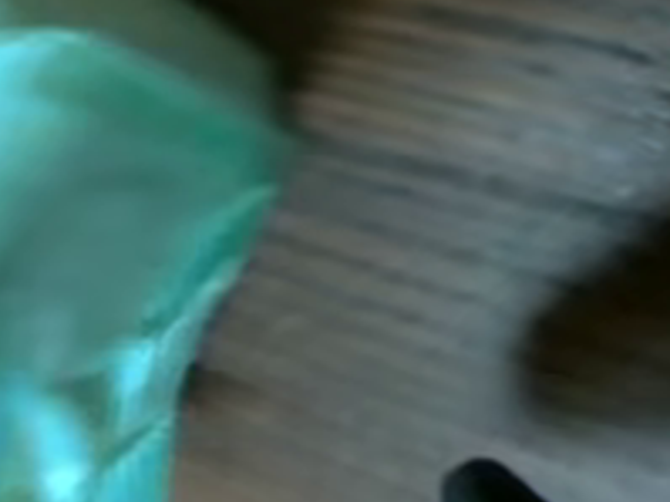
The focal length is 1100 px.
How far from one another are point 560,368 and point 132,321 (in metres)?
0.04

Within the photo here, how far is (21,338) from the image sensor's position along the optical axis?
92 millimetres

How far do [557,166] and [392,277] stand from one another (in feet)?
0.07

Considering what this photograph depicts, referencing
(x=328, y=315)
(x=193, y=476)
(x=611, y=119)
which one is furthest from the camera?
(x=193, y=476)

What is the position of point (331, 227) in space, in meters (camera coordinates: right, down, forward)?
(-0.001, -0.002, 0.104)

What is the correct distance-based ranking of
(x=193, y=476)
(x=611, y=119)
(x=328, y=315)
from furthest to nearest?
1. (x=193, y=476)
2. (x=328, y=315)
3. (x=611, y=119)

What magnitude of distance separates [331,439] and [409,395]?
0.01 meters

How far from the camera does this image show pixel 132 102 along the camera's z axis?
3.25 inches

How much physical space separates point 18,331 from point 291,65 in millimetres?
33

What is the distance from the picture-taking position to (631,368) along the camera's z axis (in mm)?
98

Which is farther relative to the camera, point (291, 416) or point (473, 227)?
point (291, 416)

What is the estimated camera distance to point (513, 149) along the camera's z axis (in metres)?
0.09

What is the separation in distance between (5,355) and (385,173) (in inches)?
1.44

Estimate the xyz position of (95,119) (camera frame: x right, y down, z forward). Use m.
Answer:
(-0.018, -0.010, 0.082)

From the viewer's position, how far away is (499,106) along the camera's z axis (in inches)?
3.47

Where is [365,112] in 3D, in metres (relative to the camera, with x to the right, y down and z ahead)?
(0.002, -0.012, 0.094)

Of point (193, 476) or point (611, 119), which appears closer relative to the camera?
point (611, 119)

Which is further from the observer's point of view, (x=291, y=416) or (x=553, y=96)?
(x=291, y=416)

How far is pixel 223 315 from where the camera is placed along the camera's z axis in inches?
4.65

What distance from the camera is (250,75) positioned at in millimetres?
90

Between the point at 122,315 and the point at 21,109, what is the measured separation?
0.84 inches

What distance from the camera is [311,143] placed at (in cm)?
9.9

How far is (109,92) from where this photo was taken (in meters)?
0.08
